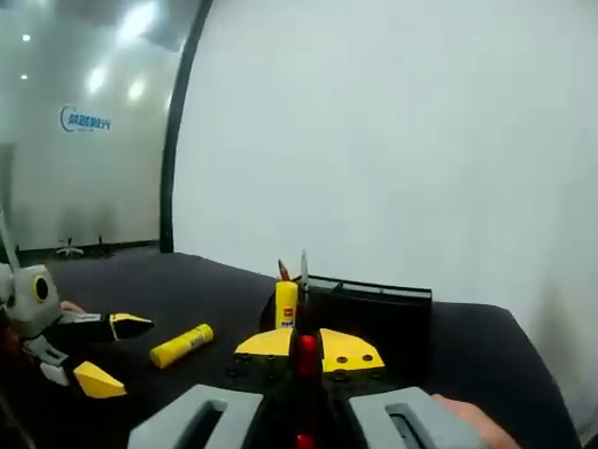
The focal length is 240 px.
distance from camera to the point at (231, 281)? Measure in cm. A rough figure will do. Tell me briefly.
The point at (231, 281) appears at a camera distance of 66 cm.
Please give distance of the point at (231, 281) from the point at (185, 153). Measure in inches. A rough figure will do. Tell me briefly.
distance from the point at (231, 281) to the point at (185, 153) is roughly 24 in
